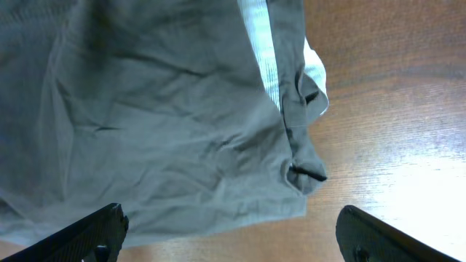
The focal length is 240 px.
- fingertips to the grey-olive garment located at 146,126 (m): 0.143
